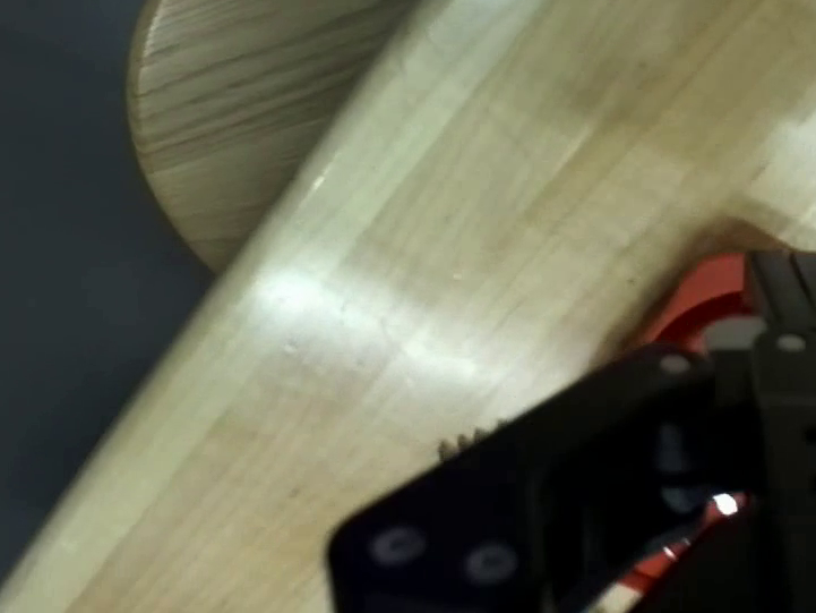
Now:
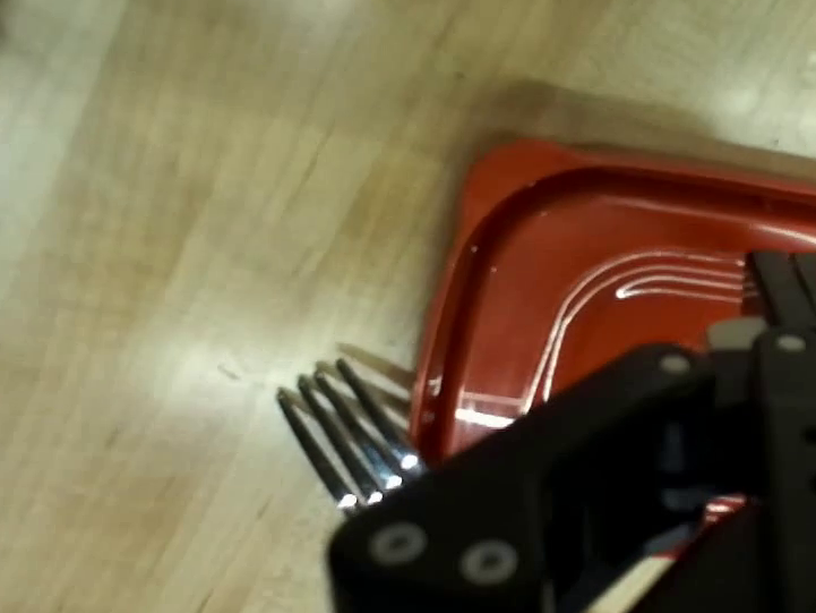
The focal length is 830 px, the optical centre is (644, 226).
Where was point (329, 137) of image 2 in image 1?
[514, 309]
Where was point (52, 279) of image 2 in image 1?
[283, 374]
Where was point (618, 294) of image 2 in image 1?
hidden
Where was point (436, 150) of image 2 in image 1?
[595, 330]
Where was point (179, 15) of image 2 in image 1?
[424, 210]
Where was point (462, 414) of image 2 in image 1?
hidden
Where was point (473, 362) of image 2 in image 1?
hidden
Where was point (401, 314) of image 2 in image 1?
hidden
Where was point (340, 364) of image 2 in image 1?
hidden
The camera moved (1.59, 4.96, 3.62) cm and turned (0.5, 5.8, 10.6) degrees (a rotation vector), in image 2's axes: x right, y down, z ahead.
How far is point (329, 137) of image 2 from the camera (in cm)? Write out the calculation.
In image 1: (514, 309)
Lens distortion: small
Corrected for the turn = (514, 309) rotated by (-0.5, -5.8, -10.6) degrees = (445, 349)
Shift in y = 349 - 137 = 212 px
Pixels from centre = 349 - 226 = 123 px
Depth = (focal length * move down - pixels from centre * move ahead) / shift = (830 * 4.96 - 123 * 3.62) / 212 = (4116.8 - 445.26) / 212 = 3671.54 / 212 = 17.3 cm
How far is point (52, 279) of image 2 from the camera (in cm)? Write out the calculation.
In image 1: (283, 374)
Lens distortion: small
Corrected for the turn = (283, 374) rotated by (-0.5, -5.8, -10.6) degrees = (214, 464)
Shift in y = 464 - 279 = 185 px
Pixels from centre = 464 - 226 = 238 px
Depth = (focal length * move down - pixels from centre * move ahead) / shift = (830 * 4.96 - 238 * 3.62) / 185 = (4116.8 - 861.56) / 185 = 3255.24 / 185 = 17.6 cm
